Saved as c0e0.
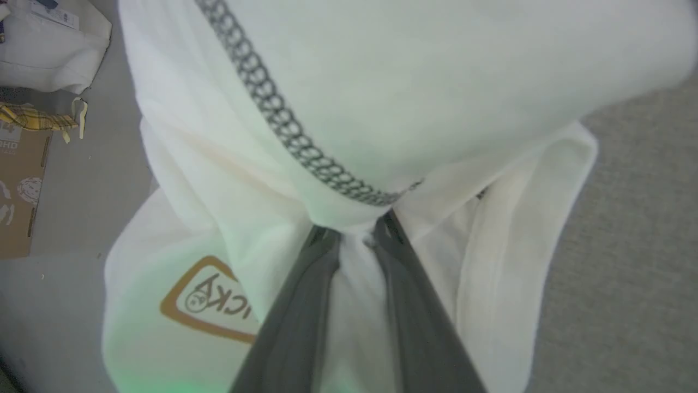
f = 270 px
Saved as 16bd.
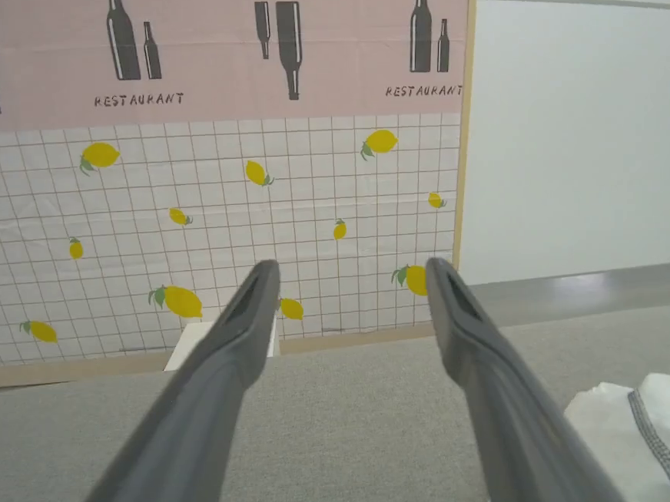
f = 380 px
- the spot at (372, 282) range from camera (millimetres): 962
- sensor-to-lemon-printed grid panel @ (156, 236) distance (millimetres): 850
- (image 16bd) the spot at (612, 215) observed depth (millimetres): 1187
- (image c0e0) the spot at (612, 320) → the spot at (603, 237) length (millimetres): 26
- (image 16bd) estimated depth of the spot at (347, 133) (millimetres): 823
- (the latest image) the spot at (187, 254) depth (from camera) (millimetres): 875
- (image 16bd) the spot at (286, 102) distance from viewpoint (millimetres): 783
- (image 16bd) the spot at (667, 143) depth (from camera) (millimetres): 1123
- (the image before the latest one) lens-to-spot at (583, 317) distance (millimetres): 82
